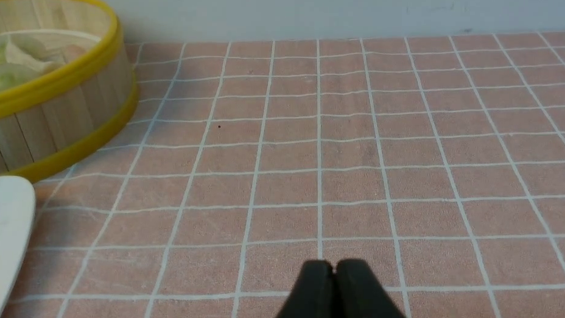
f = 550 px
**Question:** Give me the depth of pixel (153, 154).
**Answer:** About 43.5 cm.

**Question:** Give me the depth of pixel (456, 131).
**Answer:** About 42.8 cm.

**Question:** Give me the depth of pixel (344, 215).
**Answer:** About 35.6 cm.

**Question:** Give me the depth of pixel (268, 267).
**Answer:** About 32.4 cm.

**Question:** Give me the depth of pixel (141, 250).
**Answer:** About 34.6 cm.

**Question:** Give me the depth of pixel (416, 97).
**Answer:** About 48.0 cm.

